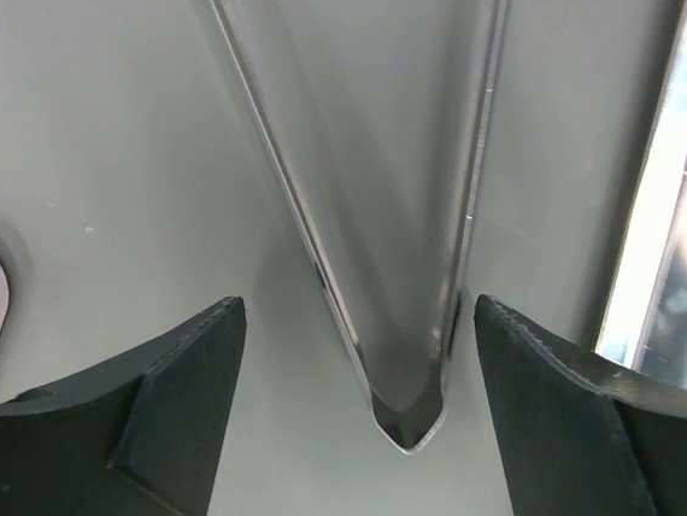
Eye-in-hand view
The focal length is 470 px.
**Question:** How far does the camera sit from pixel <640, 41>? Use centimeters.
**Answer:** The camera is 14.2cm from pixel <640, 41>.

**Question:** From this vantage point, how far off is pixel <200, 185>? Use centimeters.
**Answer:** It's roughly 16.0cm from the lens.

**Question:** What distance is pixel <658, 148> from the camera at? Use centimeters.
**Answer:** Maybe 13.9cm.

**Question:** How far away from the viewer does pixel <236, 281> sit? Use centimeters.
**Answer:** 16.3cm.

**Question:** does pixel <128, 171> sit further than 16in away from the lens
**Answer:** No

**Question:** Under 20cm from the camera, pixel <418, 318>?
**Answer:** Yes

